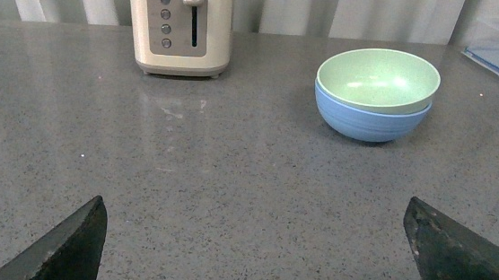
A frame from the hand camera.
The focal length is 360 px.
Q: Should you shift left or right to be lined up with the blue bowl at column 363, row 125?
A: Right
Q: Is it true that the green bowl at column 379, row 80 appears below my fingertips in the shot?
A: No
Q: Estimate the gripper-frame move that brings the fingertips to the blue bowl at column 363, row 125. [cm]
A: Right: 14.9 cm, down: 11.6 cm, forward: 26.3 cm
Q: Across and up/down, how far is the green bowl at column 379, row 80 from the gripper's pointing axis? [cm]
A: Right: 20.5 cm, down: 10.5 cm
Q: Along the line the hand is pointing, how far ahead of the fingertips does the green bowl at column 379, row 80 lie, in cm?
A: 36.8 cm
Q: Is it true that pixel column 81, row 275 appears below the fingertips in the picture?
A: Yes
